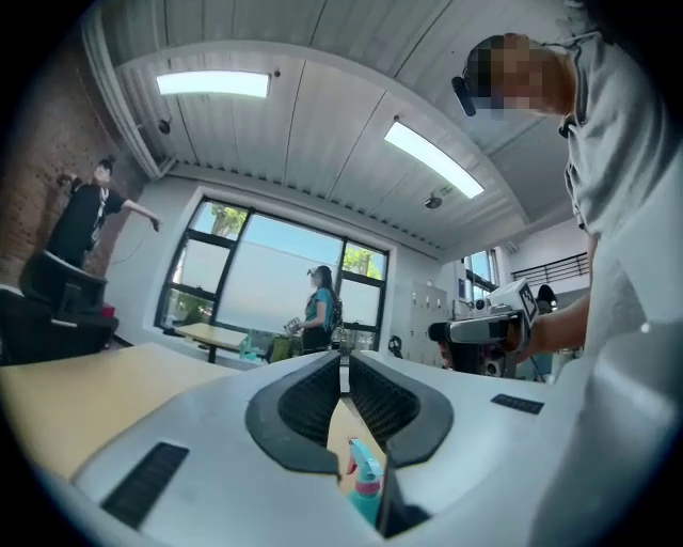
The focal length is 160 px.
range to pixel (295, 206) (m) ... 2.4
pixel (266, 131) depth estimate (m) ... 1.4
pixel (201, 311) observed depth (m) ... 1.9
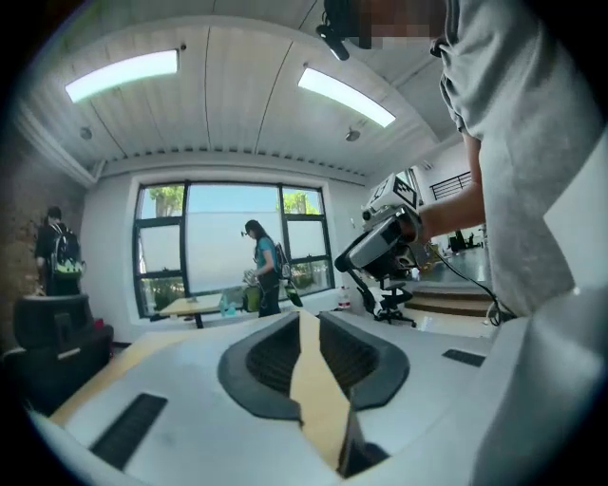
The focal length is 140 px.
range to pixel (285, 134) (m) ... 1.8
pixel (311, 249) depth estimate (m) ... 2.9
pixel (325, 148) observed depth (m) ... 2.2
